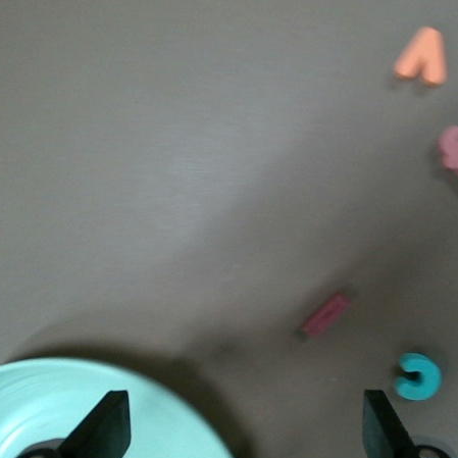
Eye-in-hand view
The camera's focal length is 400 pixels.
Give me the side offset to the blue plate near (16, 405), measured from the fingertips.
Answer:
5.2 inches to the left or so.
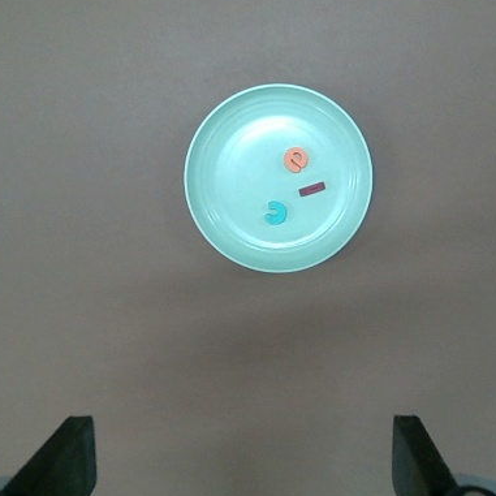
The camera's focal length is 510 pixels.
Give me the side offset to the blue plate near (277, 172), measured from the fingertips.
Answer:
0.4 inches to the right or so.
